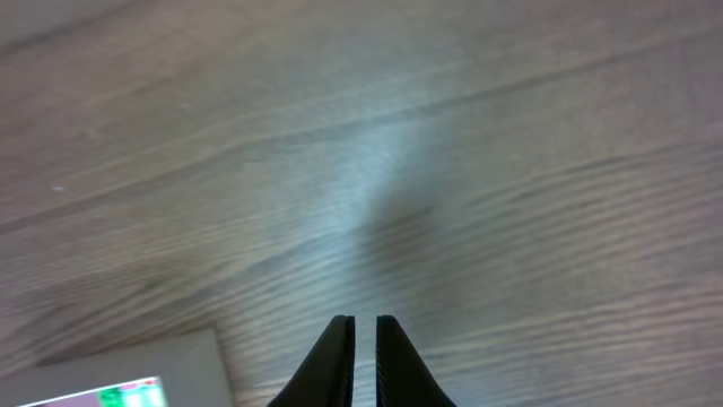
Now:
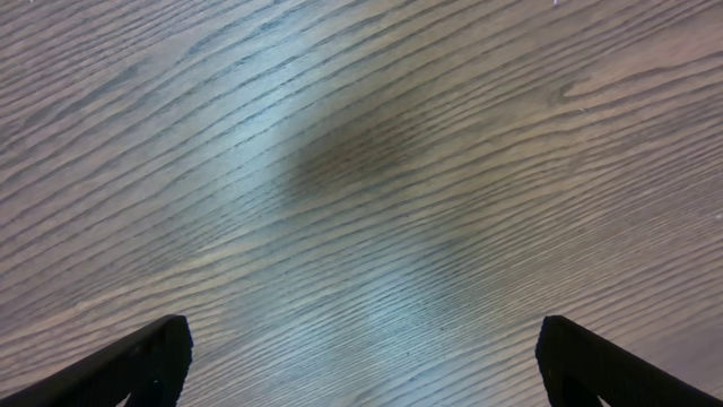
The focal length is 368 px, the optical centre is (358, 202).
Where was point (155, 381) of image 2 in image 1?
on the gripper
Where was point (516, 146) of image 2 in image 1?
[704, 307]
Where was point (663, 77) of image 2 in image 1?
out of view
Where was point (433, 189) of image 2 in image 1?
[629, 328]
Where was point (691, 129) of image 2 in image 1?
out of view
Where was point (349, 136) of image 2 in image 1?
[569, 276]
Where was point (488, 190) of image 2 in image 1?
[677, 338]
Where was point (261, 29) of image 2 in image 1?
[521, 197]
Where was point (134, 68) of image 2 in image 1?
[431, 208]
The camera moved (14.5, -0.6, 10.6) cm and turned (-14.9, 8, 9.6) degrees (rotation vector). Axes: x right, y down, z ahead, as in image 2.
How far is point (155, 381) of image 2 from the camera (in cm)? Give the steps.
Match in image 1: it moves with the camera, so can't triangulate
Estimated depth ~ 8.1 cm
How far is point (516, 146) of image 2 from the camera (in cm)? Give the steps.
Match in image 1: (704, 307)
Lens distortion: small
With the camera's turn undone = (704, 307) rotated by (14.9, -8, -9.6) degrees = (616, 156)
Disparity in x = 616 - 516 = 100 px
Pixels from centre = 616 - 358 = 258 px
Depth = (focal length * move right - pixels from centre * move ahead) / disparity = (368 * 14.5 - 258 * 10.6) / 100 = (5336 - 2734.8) / 100 = 2601.2 / 100 = 26.0 cm
